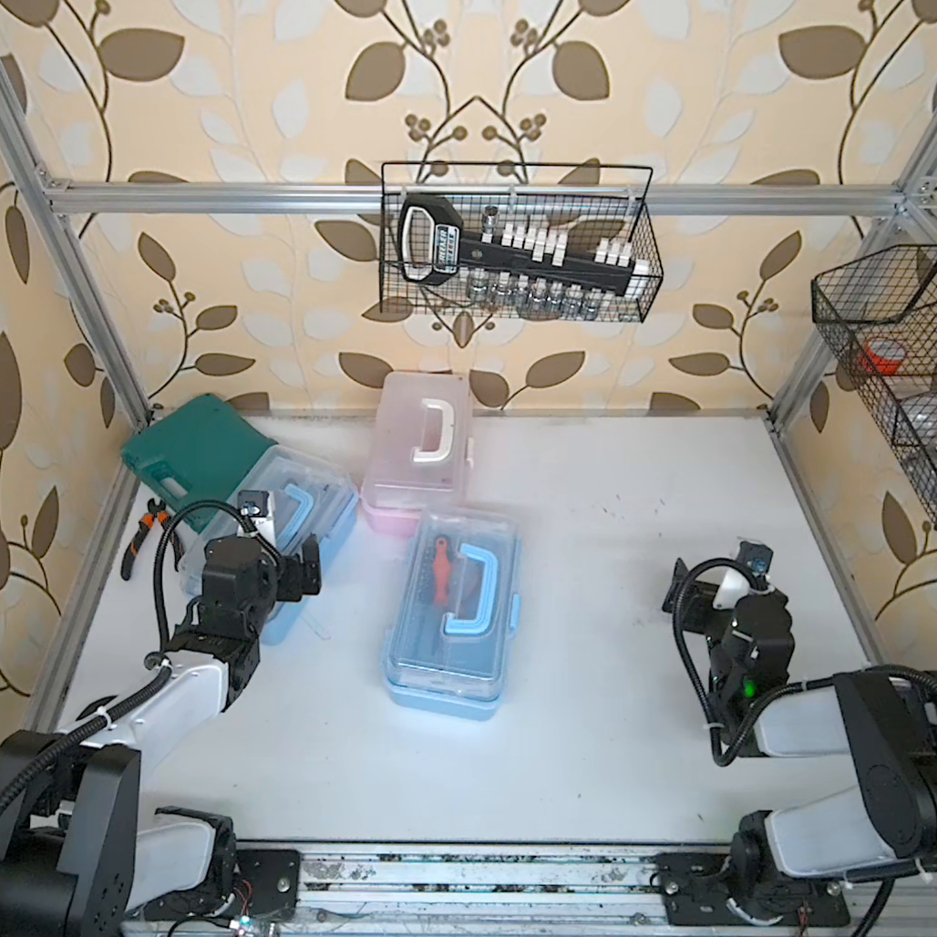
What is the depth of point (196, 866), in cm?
62.5
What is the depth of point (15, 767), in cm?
44.1
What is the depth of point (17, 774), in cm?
42.0
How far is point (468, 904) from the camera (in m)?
0.747
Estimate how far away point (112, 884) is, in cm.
43.6
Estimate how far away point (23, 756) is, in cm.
44.2
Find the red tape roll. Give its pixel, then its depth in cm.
(880, 356), 82.3 cm
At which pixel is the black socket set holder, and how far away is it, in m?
(501, 264), 0.872 m
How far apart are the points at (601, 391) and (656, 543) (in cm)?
31.1
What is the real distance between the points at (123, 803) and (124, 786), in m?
0.012
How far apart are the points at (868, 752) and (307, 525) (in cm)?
67.1
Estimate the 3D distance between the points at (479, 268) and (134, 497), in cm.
68.4
